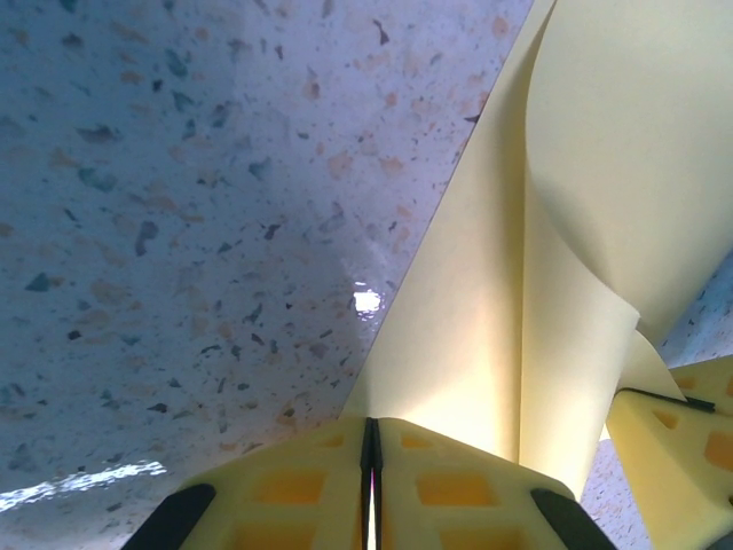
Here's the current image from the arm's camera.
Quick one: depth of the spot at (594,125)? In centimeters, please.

8.7 cm

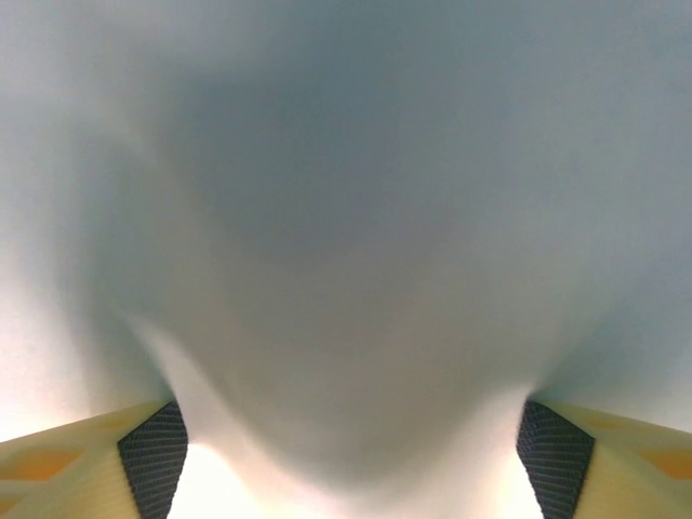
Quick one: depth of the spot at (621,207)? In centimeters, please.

6.6 cm

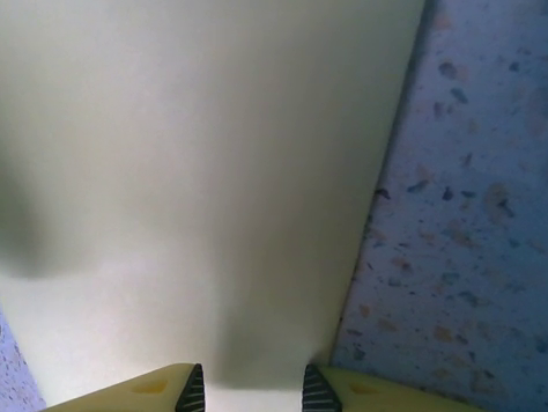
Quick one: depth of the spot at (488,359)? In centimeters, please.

7.1 cm

